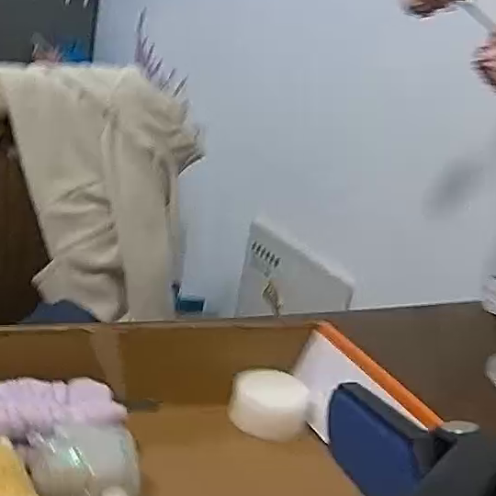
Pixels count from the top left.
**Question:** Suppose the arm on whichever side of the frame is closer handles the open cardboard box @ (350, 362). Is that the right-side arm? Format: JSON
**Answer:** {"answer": "yes"}

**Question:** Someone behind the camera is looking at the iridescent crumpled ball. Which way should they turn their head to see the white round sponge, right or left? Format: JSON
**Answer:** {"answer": "right"}

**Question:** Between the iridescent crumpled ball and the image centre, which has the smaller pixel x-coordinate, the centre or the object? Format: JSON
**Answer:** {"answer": "the object"}

